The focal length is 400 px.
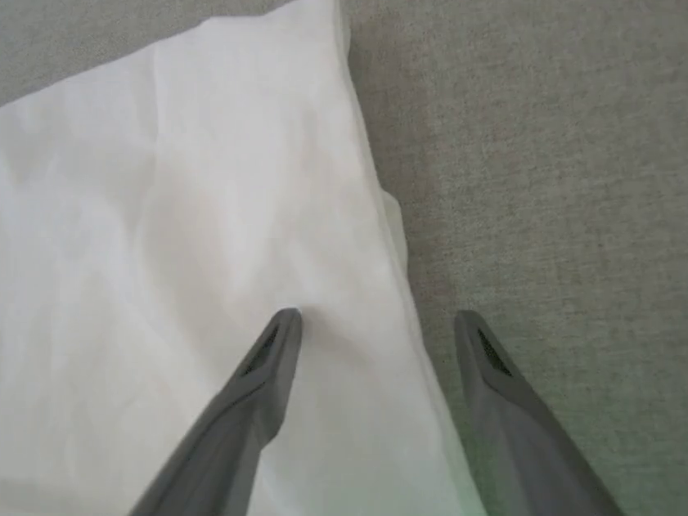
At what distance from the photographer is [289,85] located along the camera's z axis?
5.23 inches

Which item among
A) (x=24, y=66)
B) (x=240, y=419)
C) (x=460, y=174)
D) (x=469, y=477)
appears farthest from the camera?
(x=24, y=66)

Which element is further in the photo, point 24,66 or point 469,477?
point 24,66

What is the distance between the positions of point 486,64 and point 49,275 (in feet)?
0.578

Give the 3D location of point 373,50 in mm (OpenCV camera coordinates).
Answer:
(10, -73, 142)

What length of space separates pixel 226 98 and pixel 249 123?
1.5cm

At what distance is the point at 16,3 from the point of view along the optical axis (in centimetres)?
25.5

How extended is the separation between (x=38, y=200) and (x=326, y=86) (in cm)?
13.0

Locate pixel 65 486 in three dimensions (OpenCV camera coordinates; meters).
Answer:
(-0.093, 0.077, 0.137)

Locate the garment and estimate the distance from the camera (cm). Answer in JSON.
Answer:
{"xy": [101, 262], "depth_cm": 15.1}

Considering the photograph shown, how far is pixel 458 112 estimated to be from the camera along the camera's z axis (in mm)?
125

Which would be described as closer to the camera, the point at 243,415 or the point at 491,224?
the point at 243,415

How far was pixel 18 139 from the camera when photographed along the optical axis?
0.183 metres

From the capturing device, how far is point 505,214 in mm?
111

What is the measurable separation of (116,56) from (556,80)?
0.607ft

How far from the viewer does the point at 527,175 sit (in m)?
0.112

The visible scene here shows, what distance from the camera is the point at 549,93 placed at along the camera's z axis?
4.61 inches

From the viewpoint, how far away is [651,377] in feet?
0.294
